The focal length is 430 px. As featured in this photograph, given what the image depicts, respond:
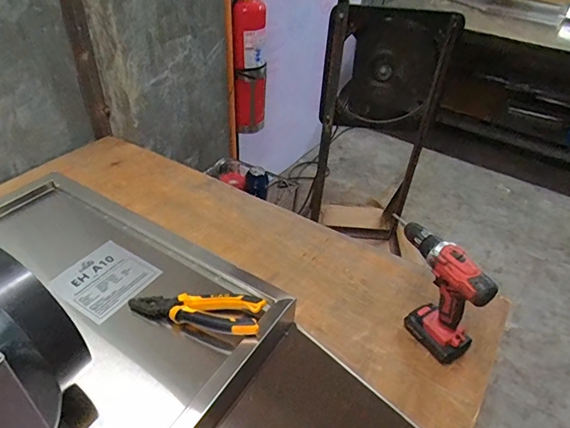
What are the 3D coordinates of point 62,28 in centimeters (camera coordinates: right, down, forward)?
(-63.7, -53.0, 121.7)

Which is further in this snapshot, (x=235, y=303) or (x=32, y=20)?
(x=32, y=20)

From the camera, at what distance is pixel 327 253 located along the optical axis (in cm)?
99.7

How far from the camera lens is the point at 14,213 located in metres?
0.701

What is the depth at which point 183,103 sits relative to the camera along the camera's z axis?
5.008 feet

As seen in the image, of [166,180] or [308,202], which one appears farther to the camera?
[308,202]

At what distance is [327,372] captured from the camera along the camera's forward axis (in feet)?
1.795

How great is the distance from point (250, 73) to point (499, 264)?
1.560m

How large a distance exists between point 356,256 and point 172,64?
0.912 m

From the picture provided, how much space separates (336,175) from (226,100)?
4.135 ft

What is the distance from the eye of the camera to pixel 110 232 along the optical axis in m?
0.759

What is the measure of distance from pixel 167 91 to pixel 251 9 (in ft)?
2.210

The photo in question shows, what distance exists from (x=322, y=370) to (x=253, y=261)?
0.452 m

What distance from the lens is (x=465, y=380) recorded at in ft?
2.476

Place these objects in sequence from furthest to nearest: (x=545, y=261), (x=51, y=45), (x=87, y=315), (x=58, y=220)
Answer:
1. (x=545, y=261)
2. (x=51, y=45)
3. (x=58, y=220)
4. (x=87, y=315)

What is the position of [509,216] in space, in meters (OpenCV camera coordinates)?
(1.323, 0.017, 2.507)

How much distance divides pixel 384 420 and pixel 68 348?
38.8 centimetres

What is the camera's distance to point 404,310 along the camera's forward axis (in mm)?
865

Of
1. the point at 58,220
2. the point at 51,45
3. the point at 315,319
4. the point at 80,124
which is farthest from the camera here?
the point at 80,124

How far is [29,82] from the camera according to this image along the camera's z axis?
3.894 feet

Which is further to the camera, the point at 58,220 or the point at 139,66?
the point at 139,66

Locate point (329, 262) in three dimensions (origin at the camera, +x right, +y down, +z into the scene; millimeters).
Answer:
(100, 111, 968)

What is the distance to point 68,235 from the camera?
0.740 metres
